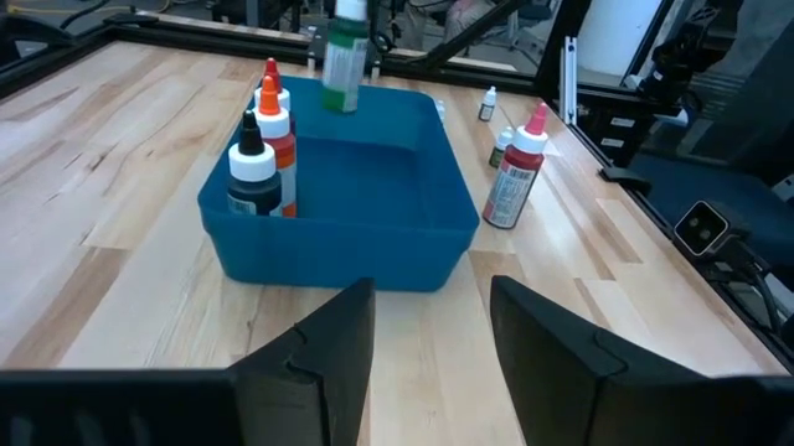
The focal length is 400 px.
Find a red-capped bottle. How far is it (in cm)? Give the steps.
Position in the image: (522, 161)
Opposite edges: (495, 224), (546, 106)
Size in pixels = √((546 - 495)² + (224 - 106)²) = 129 px
True size ≈ 11.8 cm
Depth = focal length × true size / size in pixels = 400 × 11.8 / 129 = 36.6 cm
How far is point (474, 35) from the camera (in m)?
0.670
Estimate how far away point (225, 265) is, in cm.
27.9
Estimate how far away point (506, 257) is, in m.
0.365
